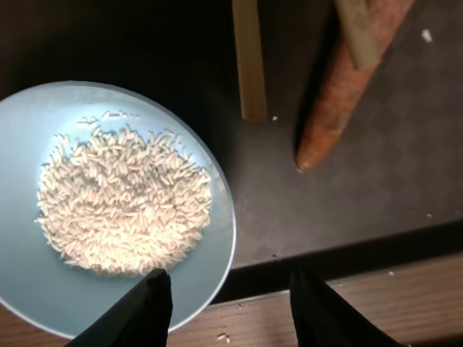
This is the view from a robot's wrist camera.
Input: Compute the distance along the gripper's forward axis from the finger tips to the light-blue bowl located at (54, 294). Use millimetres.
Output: roughly 42 mm
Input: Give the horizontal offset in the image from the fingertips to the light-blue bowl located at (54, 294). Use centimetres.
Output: left 8.6 cm
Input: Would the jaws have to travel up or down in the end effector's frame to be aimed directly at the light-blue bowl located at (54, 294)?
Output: down
